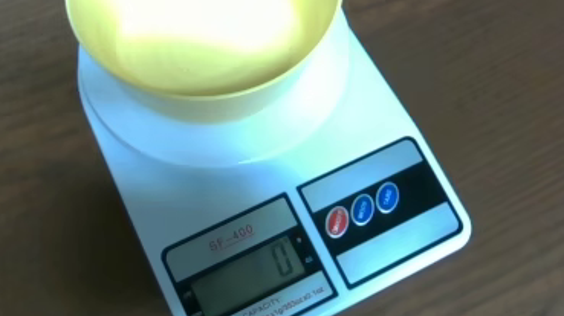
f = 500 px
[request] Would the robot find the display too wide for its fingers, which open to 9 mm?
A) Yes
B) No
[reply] A
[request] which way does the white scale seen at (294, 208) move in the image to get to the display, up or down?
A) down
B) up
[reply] A
